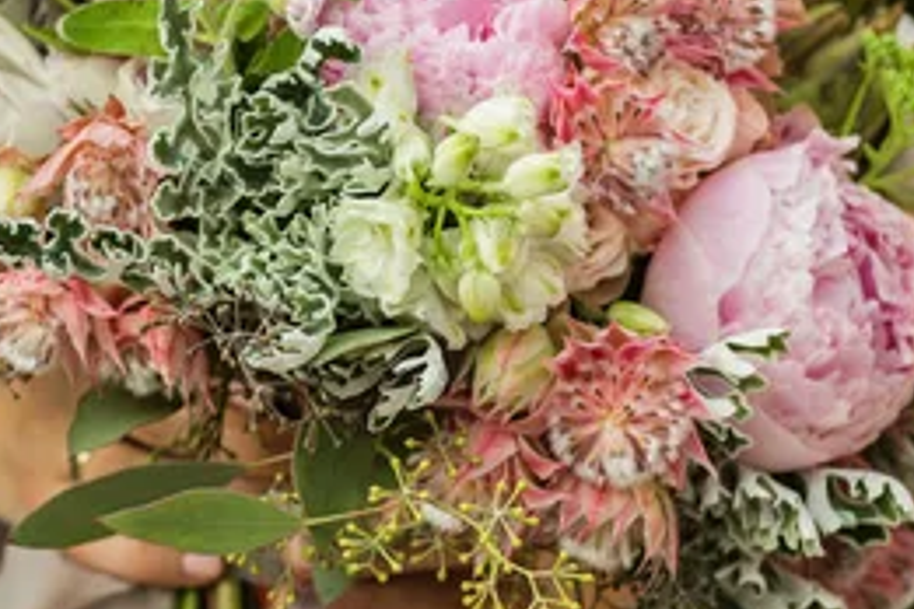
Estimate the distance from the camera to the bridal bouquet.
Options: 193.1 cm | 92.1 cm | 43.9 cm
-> 92.1 cm
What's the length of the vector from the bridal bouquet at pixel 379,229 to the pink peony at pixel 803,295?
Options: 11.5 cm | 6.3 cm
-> 11.5 cm
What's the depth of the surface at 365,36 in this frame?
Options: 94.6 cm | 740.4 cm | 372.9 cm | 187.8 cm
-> 94.6 cm
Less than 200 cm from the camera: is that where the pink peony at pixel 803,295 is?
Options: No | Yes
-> Yes
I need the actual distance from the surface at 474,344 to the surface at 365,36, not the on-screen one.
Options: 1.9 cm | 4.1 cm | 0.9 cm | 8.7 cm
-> 8.7 cm
